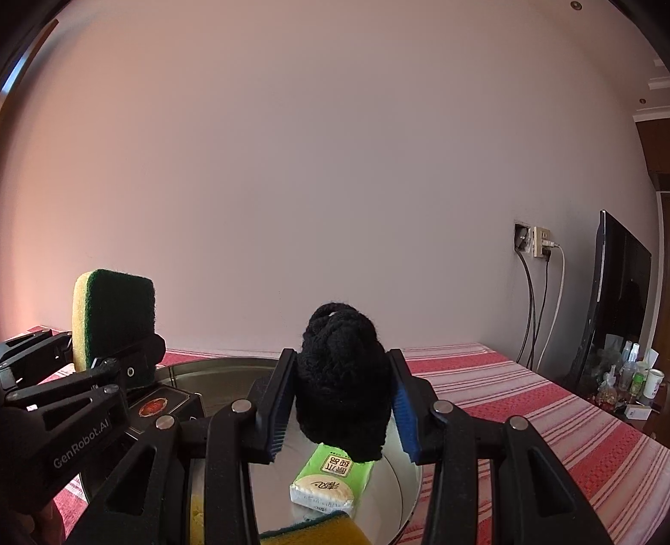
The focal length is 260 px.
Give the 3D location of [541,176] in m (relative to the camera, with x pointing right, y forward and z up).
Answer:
(0.673, 0.635, 0.327)

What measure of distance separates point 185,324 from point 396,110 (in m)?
0.627

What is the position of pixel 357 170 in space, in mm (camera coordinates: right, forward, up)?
(43, 498, 202)

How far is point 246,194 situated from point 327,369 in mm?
428

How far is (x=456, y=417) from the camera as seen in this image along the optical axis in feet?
0.213

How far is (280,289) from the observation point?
482mm

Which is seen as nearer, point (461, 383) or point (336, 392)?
point (336, 392)

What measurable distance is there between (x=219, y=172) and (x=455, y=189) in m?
0.506

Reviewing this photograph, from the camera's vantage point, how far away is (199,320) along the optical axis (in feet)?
1.467

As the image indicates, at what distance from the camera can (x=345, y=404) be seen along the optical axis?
0.092 m

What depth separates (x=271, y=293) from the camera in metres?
0.479

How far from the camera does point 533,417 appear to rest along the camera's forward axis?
0.852ft

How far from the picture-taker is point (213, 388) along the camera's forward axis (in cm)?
26.6

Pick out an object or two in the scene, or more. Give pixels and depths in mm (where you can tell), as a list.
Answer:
- black box (161, 410)
- green tissue pack (332, 481): 115 mm

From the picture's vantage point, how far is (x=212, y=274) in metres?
0.447

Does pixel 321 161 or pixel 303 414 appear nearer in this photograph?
pixel 303 414

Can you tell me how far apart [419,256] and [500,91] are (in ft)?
2.112

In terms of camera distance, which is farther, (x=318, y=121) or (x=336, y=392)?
(x=318, y=121)
